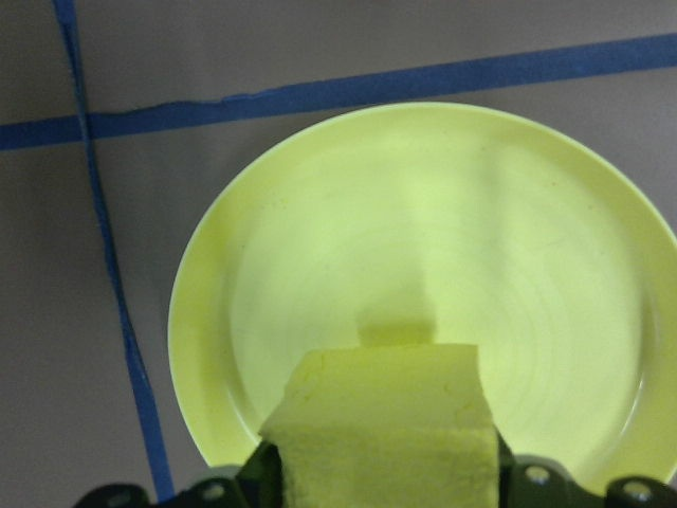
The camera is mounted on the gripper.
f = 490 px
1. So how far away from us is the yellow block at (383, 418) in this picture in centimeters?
12.7 centimeters
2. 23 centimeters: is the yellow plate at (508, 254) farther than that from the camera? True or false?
false
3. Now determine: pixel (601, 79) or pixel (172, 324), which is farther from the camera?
pixel (172, 324)
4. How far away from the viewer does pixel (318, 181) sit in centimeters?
17.8 centimeters
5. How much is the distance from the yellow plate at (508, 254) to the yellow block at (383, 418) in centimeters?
8.0 centimeters
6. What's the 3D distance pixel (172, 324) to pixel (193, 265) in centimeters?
2.5 centimeters
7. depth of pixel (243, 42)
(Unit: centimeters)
17.7 centimeters
